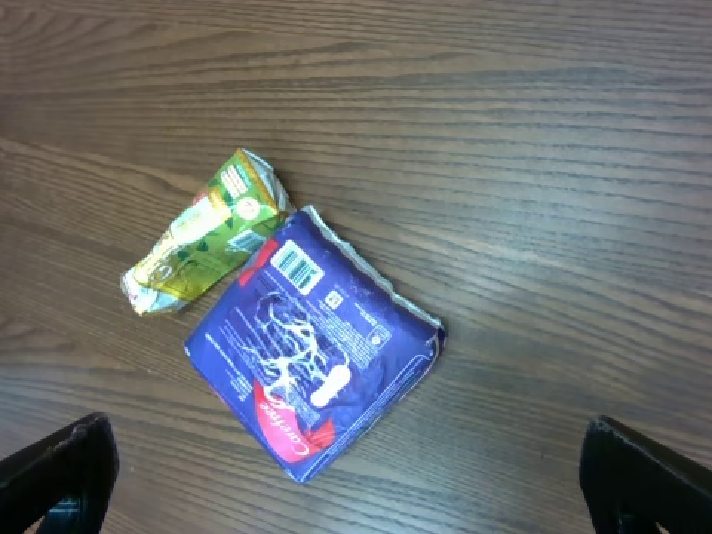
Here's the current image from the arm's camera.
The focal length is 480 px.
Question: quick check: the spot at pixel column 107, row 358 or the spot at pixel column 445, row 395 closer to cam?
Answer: spot at pixel column 445, row 395

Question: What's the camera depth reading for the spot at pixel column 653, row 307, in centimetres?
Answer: 28.5

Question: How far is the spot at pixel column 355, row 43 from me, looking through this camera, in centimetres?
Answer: 34.5

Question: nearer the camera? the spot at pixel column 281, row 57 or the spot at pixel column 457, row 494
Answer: spot at pixel column 457, row 494

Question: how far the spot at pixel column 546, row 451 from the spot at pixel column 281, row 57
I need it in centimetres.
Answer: 33.2

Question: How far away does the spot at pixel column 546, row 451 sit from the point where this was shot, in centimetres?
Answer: 30.0

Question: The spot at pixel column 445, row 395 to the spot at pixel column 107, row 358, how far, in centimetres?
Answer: 28.5

